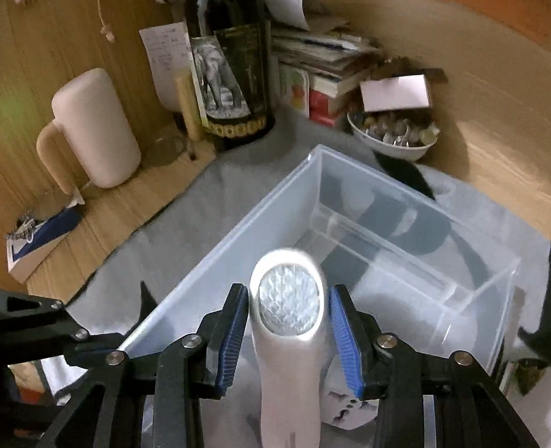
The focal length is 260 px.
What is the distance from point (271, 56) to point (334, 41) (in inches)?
2.51

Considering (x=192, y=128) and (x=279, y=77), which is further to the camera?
(x=192, y=128)

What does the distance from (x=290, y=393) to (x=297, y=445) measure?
37 millimetres

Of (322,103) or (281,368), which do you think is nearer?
(281,368)

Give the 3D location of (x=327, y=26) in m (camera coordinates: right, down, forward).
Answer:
(0.057, -0.232, 0.236)

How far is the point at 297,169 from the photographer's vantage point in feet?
0.550

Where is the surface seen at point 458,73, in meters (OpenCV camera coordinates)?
(0.208, -0.176, 0.207)

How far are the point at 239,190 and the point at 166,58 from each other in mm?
226

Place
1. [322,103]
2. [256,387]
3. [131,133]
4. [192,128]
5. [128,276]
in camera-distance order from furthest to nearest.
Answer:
1. [192,128]
2. [131,133]
3. [322,103]
4. [128,276]
5. [256,387]

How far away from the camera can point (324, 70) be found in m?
0.221

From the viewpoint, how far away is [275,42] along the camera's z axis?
0.721ft

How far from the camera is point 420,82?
0.198 metres

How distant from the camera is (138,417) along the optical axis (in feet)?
0.178

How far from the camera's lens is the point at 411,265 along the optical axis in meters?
0.187

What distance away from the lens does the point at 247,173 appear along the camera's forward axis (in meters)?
0.269

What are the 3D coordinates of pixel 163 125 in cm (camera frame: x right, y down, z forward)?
(-18.5, -16.3, 37.9)

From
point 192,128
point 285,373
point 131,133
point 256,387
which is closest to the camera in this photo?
point 285,373

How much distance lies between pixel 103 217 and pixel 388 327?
0.330 metres

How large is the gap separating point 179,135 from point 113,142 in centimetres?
11.6

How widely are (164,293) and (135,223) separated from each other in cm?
10.8

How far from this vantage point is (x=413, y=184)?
240mm

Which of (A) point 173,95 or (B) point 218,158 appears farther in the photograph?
(A) point 173,95

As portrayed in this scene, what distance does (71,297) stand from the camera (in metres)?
0.208
